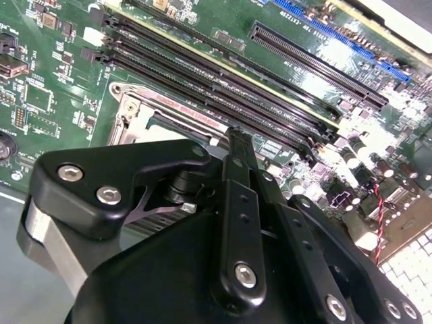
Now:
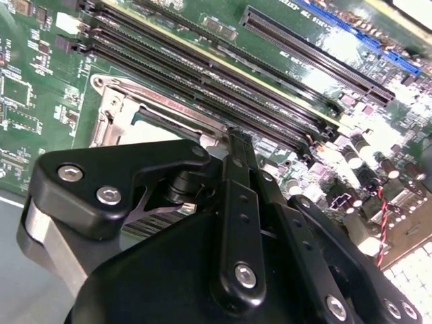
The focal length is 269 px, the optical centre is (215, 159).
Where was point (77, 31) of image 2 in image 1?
[101, 43]
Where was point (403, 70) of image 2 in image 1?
[395, 78]
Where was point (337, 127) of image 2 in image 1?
[337, 129]
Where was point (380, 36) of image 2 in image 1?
[374, 49]
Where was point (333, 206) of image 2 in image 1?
[333, 204]
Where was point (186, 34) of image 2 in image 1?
[201, 46]
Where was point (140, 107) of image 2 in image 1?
[155, 112]
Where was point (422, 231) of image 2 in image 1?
[416, 226]
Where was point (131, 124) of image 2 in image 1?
[146, 128]
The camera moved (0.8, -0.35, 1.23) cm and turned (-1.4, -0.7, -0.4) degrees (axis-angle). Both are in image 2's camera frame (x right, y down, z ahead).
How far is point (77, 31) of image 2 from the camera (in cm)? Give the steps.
In image 1: (101, 43)
Lens distortion: small
Corrected for the turn = (101, 43) rotated by (1.4, 0.7, 0.4) degrees = (104, 35)
Parallax in x = 104 - 77 = 27 px
Pixels from centre = 104 - 215 = -111 px
Depth = (focal length · move right - pixels from centre · move ahead) / parallax = (269 · 0.8 - (-111) · 1.23) / 27 = (215.2 - (-136.53)) / 27 = 351.73 / 27 = 13.0 cm
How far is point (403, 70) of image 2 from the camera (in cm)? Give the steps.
In image 1: (395, 78)
Lens distortion: small
Corrected for the turn = (395, 78) rotated by (1.4, 0.7, 0.4) degrees = (402, 71)
Parallax in x = 402 - 403 = -1 px, too small to triangulate
Estimated depth ≈ 14.1 cm
